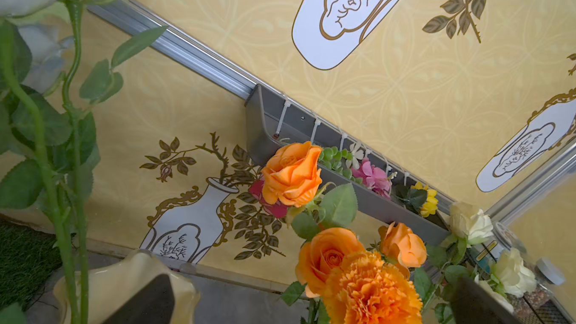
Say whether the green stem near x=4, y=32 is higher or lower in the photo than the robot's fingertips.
Higher.
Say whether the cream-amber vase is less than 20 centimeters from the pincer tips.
No.
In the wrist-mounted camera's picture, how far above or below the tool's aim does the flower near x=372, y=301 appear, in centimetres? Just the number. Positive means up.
-12
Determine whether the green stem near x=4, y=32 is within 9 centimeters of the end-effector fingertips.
No.
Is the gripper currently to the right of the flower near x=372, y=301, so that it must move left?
No.
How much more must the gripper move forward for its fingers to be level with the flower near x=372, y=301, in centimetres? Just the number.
7
